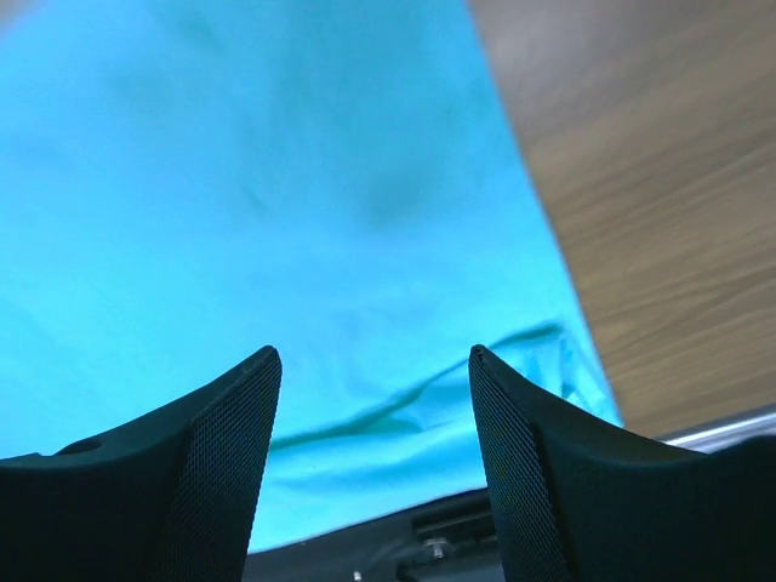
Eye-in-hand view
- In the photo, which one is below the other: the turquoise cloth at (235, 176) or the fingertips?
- In the photo, the fingertips are below the turquoise cloth at (235, 176).
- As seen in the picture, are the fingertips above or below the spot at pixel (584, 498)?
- In the picture, the fingertips are above the spot at pixel (584, 498).
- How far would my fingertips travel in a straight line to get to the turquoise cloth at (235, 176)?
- The Euclidean distance from the gripper fingertips to the turquoise cloth at (235, 176) is 86 millimetres.
